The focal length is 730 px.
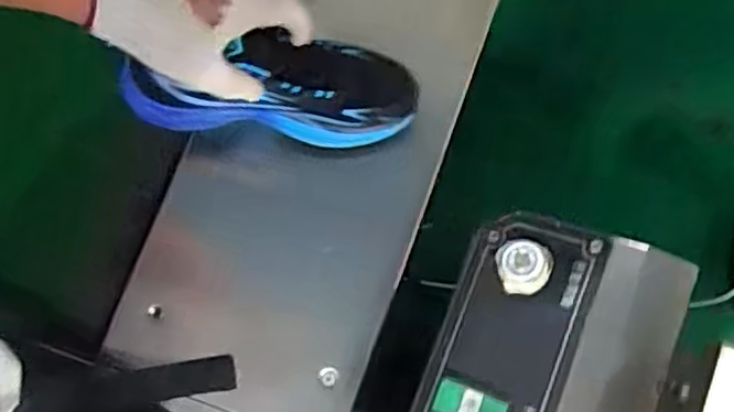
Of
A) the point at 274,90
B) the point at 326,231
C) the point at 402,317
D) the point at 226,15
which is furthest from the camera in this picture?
the point at 402,317

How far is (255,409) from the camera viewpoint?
2.229 feet

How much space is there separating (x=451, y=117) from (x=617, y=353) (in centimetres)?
30.2

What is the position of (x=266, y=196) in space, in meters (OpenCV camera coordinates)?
(-0.117, -0.011, 0.849)

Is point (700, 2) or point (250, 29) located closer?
point (250, 29)

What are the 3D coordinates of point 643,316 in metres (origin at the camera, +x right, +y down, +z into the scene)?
(0.198, 0.079, 0.522)

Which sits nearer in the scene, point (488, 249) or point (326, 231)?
point (488, 249)

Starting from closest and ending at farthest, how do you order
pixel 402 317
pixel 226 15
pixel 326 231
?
pixel 226 15, pixel 326 231, pixel 402 317

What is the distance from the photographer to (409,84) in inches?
26.88

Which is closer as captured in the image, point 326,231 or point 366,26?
point 366,26

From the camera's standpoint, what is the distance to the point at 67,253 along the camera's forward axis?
0.732 meters

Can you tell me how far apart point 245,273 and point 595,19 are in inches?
35.87

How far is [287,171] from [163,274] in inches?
7.95

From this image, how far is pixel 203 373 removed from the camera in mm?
670

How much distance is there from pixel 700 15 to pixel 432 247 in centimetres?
66.0

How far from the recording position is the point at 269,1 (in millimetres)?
551

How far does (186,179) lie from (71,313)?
210 mm

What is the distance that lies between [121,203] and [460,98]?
1.164 feet

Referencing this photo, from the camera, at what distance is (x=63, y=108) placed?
27.34 inches

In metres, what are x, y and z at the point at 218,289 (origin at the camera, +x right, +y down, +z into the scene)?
(-0.175, 0.098, 0.865)

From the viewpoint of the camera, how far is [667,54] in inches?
53.92

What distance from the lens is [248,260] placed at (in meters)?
0.860

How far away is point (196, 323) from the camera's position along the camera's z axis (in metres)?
0.863
